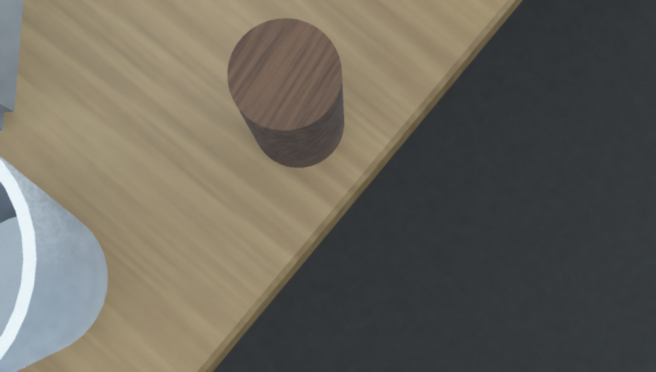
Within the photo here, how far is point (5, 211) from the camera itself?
1.045 feet

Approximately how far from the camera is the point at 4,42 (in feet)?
1.065

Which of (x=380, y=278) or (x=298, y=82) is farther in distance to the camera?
(x=380, y=278)

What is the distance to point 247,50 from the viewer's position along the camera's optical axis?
10.50 inches

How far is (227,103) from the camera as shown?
334 millimetres

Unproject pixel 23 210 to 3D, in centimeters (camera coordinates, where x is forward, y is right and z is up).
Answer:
(22.2, -7.1, -0.6)

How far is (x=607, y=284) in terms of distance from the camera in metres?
1.113

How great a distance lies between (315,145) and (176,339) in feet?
0.280

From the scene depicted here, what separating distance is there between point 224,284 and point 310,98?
0.295 feet

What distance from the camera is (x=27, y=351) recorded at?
24.3 centimetres

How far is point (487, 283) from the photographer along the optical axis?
1.117 m

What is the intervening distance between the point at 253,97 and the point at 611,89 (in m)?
0.955

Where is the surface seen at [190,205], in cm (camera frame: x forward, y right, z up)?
(33.0, -4.8, -0.7)

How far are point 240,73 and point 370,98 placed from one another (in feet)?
0.255

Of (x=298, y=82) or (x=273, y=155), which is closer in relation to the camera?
(x=298, y=82)

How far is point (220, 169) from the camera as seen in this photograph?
0.331 meters

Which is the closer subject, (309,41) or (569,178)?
(309,41)
